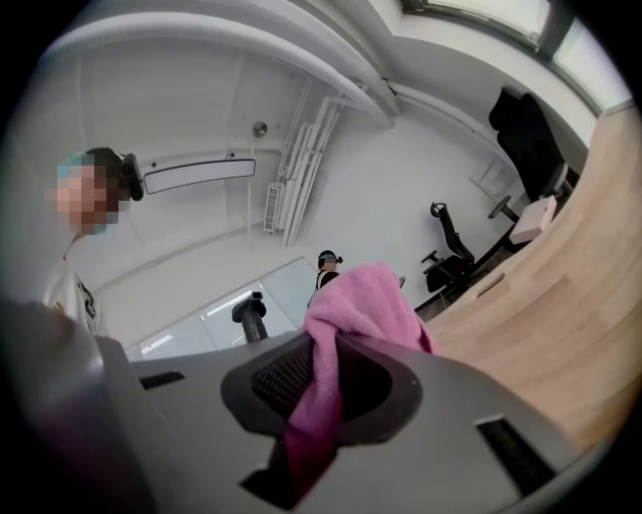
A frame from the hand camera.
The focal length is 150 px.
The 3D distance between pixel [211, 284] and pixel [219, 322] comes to 0.7 meters.
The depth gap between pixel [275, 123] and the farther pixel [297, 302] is 0.8 meters.
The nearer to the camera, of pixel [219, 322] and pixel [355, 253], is pixel [219, 322].
